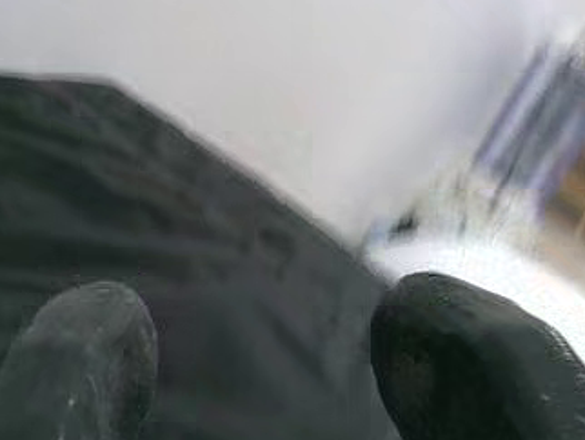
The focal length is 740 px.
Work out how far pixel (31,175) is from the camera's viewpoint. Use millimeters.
476
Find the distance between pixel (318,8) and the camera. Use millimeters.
903
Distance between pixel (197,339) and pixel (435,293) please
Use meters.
0.316
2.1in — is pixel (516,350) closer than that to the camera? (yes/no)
no
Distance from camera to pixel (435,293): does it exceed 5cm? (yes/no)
yes
